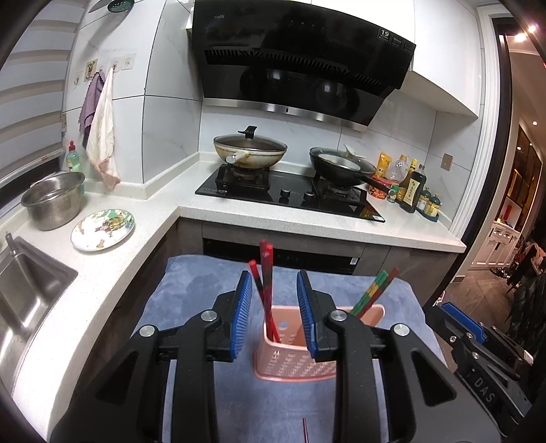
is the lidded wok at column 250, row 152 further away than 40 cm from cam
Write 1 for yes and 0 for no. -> 1
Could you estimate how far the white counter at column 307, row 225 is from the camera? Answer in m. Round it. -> The white counter at column 307, row 225 sits about 0.67 m away.
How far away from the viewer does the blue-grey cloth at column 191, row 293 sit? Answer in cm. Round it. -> The camera is 42 cm from the blue-grey cloth at column 191, row 293.
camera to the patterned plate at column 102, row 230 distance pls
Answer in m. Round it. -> Around 0.43 m.
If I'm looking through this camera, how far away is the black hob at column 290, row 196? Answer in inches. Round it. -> Roughly 33 in.
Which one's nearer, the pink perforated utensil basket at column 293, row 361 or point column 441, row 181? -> The pink perforated utensil basket at column 293, row 361.
